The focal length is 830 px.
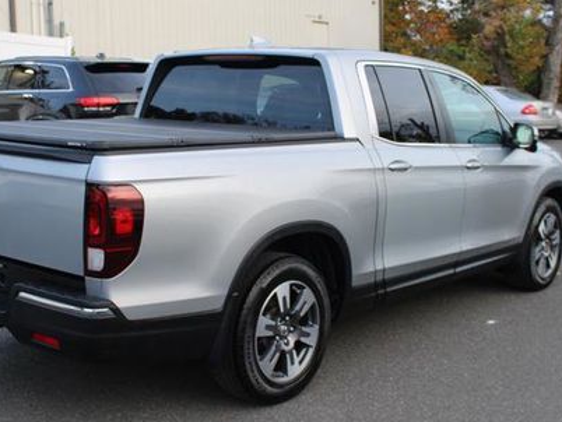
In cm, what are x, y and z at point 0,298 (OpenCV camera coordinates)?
(-127, 40, 374)

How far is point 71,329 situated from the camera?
132 inches

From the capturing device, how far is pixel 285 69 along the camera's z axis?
4.81m

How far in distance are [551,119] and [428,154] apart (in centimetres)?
1722

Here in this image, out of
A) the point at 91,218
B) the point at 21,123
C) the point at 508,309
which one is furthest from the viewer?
the point at 508,309

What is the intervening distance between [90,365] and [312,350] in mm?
1245

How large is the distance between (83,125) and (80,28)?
15768mm

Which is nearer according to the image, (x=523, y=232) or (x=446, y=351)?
(x=446, y=351)

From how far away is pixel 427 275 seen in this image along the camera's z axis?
502cm

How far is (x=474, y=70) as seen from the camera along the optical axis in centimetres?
3736

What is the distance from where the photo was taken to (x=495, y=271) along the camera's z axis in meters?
6.51

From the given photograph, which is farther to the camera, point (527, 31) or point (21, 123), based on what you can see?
point (527, 31)

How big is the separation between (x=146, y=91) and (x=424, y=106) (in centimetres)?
180

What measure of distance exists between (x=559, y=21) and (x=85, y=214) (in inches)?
1111

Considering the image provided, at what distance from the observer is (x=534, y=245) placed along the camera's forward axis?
624 centimetres

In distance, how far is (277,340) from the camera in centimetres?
403

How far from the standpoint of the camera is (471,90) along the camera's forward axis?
5.78m

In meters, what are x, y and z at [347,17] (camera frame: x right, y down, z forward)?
(2.19, -6.41, 27.57)

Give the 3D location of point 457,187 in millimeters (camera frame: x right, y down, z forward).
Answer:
(1102, -144, 5236)

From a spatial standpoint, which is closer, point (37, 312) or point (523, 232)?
point (37, 312)

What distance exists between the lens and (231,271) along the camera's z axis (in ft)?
12.2

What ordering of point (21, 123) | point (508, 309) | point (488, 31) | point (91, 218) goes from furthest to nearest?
point (488, 31), point (508, 309), point (21, 123), point (91, 218)

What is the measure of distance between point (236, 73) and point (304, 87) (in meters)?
0.51
